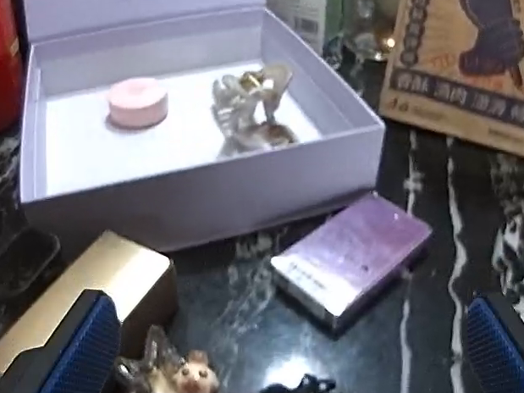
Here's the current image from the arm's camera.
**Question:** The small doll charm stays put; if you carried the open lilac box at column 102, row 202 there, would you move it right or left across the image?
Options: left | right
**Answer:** right

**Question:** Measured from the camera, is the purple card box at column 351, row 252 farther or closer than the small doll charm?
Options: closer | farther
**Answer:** farther

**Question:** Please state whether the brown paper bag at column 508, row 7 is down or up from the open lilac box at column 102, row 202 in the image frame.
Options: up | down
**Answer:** up

